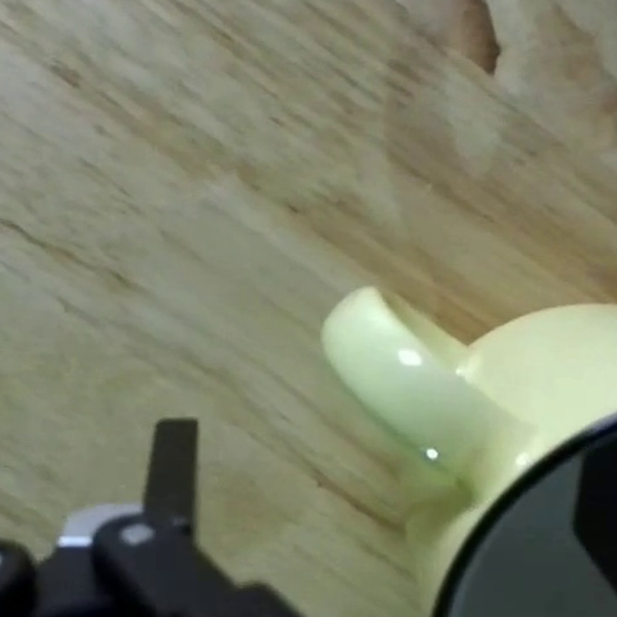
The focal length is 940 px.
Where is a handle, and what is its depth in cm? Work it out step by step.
Pixel: (397, 357)
Opposite edges: (331, 312), (494, 442)
Size in pixels = √((494 − 331)² + (442 − 312)²) = 208 px
Physical size ≈ 3.8 cm
Depth = focal length × physical size / size in pixels = 940 × 3.8 / 208 = 17.2 cm
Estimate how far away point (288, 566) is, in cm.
24.5
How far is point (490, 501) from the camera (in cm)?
15.0
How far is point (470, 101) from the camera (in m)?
0.212
